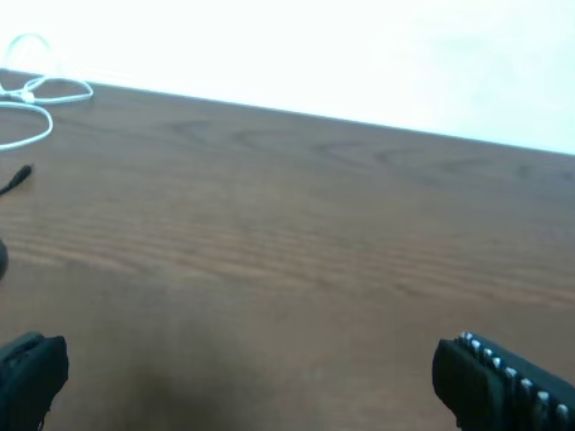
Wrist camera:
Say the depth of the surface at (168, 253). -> The surface at (168, 253) is at a depth of 36.3 cm.
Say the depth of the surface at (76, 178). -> The surface at (76, 178) is at a depth of 40.9 cm.
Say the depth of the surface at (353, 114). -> The surface at (353, 114) is at a depth of 65.8 cm.
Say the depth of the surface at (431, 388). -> The surface at (431, 388) is at a depth of 32.8 cm.
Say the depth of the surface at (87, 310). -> The surface at (87, 310) is at a depth of 30.1 cm.
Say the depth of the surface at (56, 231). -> The surface at (56, 231) is at a depth of 35.0 cm.
